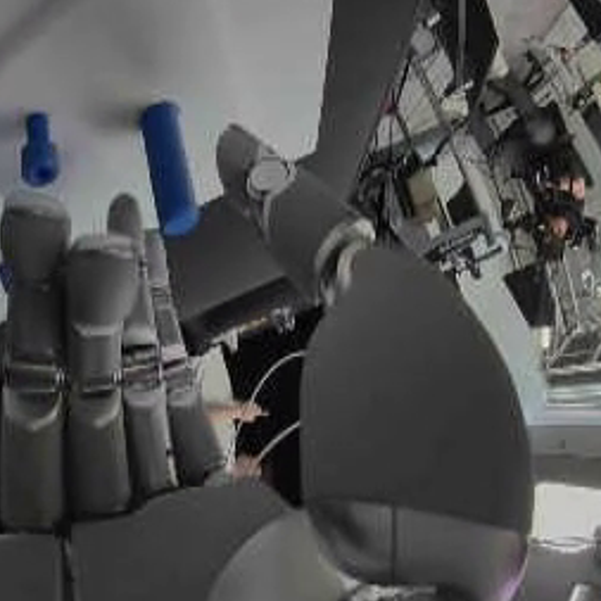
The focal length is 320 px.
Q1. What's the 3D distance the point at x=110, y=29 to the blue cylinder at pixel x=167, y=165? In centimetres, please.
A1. 4.6 cm

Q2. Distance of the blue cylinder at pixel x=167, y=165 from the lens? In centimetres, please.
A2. 11.0 cm

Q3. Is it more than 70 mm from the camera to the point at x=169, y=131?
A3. yes

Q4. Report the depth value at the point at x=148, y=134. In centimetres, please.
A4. 11.2 cm

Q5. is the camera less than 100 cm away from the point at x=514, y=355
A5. no

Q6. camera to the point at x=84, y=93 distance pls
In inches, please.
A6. 3.5 in

